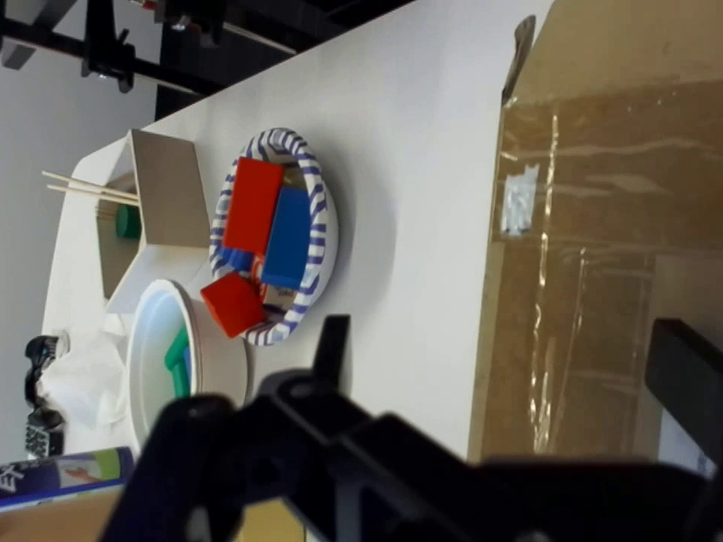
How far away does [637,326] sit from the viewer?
200 mm

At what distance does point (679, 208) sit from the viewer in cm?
19.2

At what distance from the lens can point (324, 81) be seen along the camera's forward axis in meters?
0.390

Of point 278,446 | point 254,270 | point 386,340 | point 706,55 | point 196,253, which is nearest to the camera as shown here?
point 278,446

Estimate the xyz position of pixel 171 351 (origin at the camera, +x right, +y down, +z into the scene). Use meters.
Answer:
(-0.165, 0.070, 0.491)

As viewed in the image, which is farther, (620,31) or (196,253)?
(196,253)

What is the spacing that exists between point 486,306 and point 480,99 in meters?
0.107

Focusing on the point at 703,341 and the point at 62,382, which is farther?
the point at 62,382

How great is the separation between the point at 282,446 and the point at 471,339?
176mm

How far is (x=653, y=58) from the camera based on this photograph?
205 mm

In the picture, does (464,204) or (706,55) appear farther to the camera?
(464,204)

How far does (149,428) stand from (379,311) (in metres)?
0.280

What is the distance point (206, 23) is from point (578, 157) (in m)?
0.283

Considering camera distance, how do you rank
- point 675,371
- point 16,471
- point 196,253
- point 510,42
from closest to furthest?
point 675,371, point 510,42, point 196,253, point 16,471

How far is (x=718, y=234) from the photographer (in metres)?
0.181

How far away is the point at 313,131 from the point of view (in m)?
0.397

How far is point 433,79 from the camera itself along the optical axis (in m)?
0.309

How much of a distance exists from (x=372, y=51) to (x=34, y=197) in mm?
1357

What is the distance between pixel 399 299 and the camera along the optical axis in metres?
0.316

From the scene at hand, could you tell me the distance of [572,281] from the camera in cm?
22.1

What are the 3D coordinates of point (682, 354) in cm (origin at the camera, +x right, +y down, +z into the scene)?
(8.1, 2.1, 13.6)

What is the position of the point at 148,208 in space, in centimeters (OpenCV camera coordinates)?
(-18.9, -5.5, 50.6)

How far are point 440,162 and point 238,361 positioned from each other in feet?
0.753
